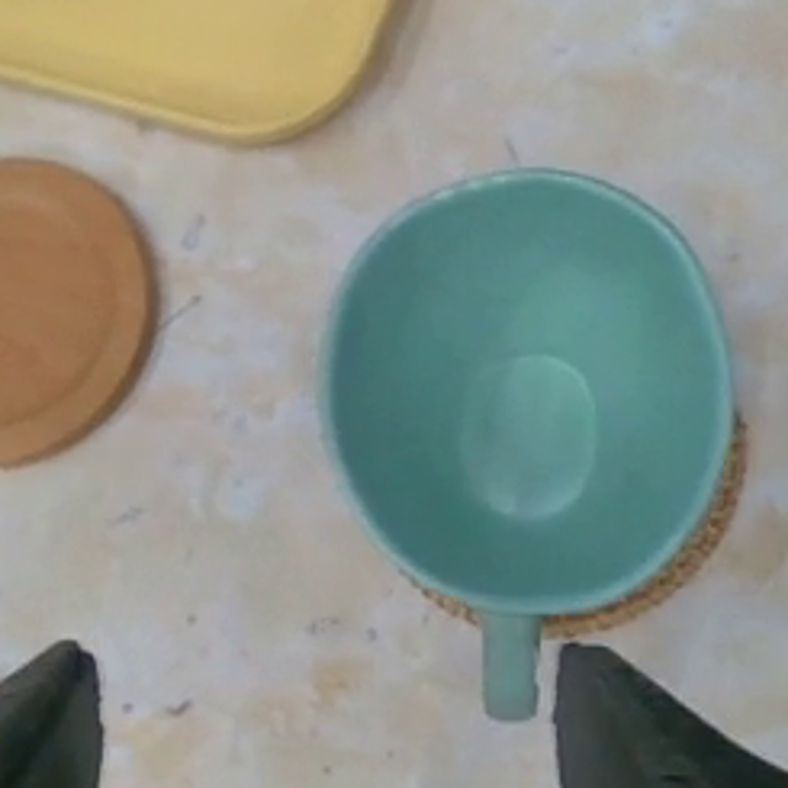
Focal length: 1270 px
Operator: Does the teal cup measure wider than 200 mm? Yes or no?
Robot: No.
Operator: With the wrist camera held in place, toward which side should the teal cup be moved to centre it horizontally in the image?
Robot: Left.
